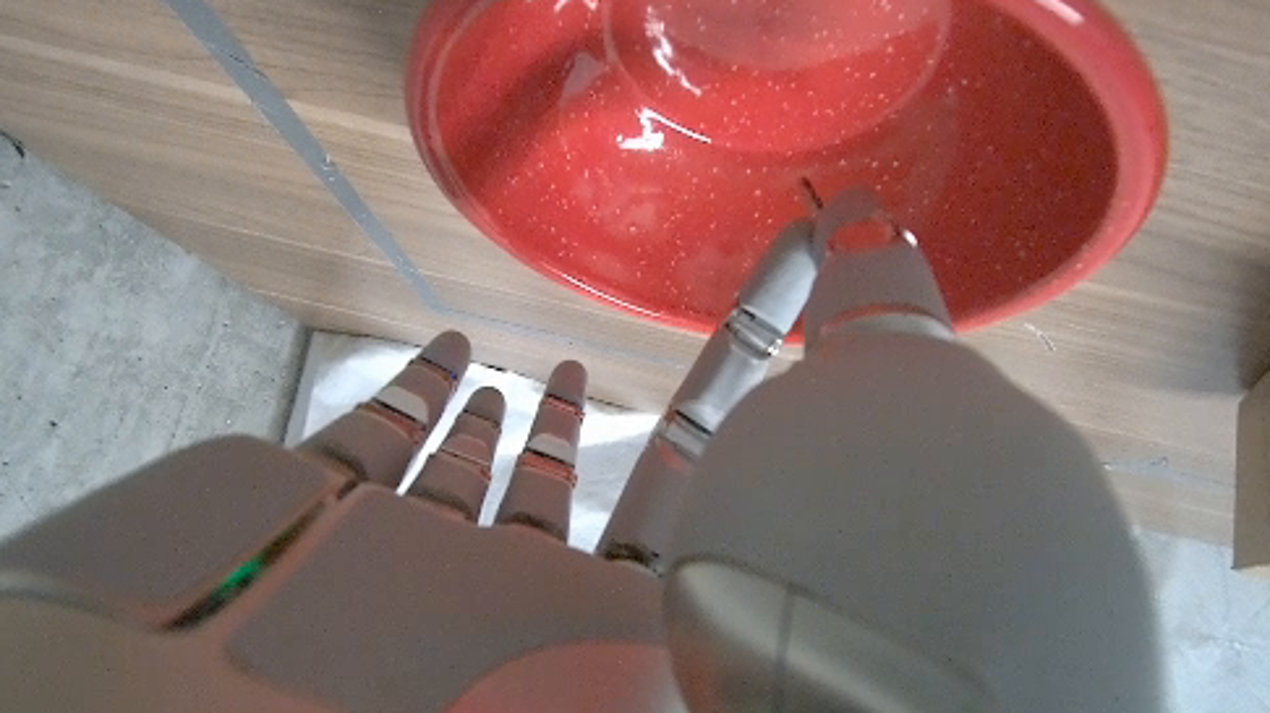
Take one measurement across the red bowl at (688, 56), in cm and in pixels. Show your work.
Actual span ≈ 13.7 cm
Opposite edges: (408, 116), (1161, 116)
Span in the image = 1161 - 408 = 753 px
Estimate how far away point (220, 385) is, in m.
0.59
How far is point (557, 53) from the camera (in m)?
0.17
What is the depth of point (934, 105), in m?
0.16
